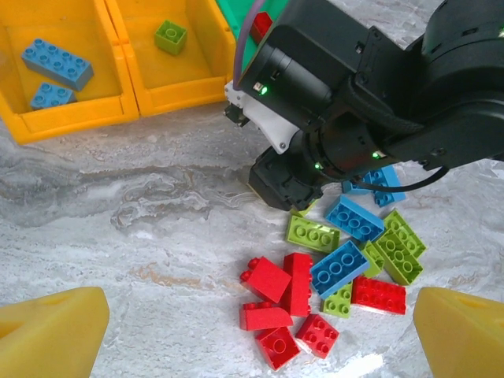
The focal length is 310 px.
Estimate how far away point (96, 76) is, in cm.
37.1
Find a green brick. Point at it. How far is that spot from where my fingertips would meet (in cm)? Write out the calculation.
Where the fingertips would meet: pixel (260, 305), depth ~ 9.3 cm
Green brick: pixel (170, 35), depth ~ 39.7 cm
Forward = object depth - fingertip depth = 39.7 - 9.3 = 30.4 cm
Right of the fingertips ~ -11.2 cm
Down from the fingertips ~ -23.4 cm
Distance = sqrt(forward**2 + right**2 + down**2) = sqrt(30.4**2 + (-11.2)**2 + (-23.4)**2) = 40.0 cm
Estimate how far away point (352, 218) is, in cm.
36.9
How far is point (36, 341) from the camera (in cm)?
6.6
